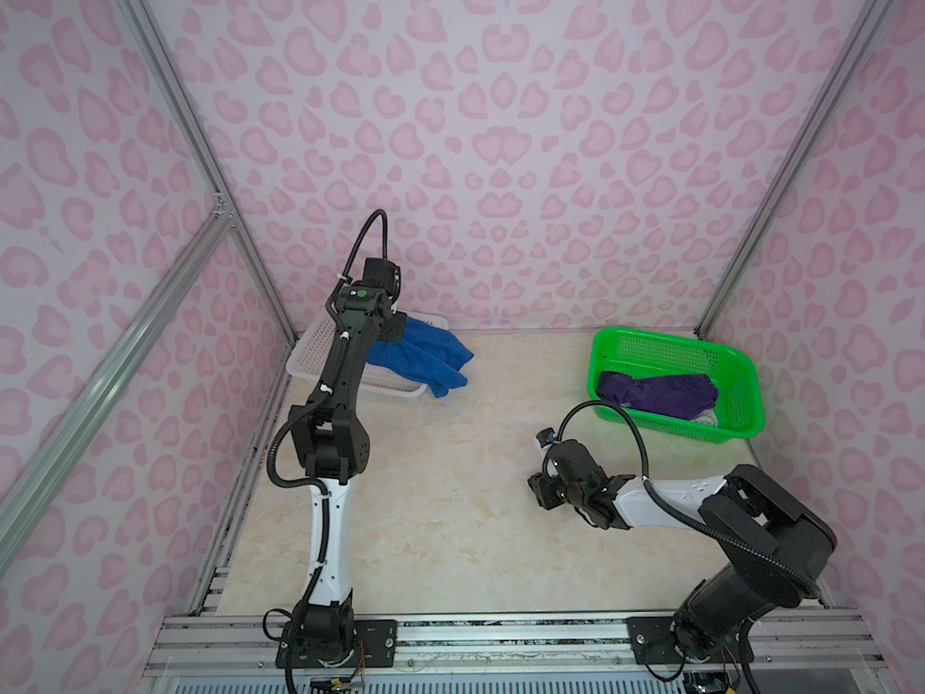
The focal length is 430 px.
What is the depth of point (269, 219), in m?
0.995
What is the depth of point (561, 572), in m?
0.826
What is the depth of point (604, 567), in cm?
83.3
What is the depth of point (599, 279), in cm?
114.0
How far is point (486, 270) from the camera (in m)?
1.112
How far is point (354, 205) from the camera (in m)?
0.979
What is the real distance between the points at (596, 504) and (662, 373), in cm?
56.9
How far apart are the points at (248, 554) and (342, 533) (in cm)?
33.9
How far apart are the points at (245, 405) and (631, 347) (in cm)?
98.0
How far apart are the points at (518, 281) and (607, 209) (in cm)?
27.6
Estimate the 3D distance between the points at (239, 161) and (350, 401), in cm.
63.0
